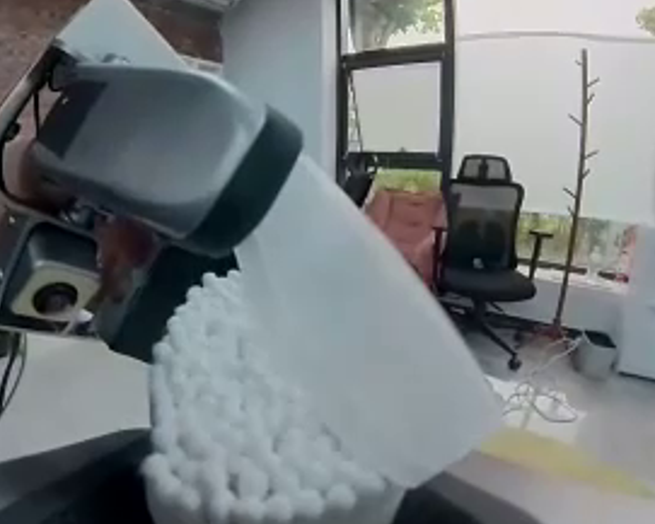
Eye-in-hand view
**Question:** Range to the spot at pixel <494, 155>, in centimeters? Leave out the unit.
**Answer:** 230.5

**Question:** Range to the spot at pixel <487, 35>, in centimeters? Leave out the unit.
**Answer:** 236.1

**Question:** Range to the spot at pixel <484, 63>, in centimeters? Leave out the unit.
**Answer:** 242.4

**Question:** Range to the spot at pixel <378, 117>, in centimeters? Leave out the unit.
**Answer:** 293.4

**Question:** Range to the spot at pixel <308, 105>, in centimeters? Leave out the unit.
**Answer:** 287.5

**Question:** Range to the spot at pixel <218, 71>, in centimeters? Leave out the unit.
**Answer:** 287.1

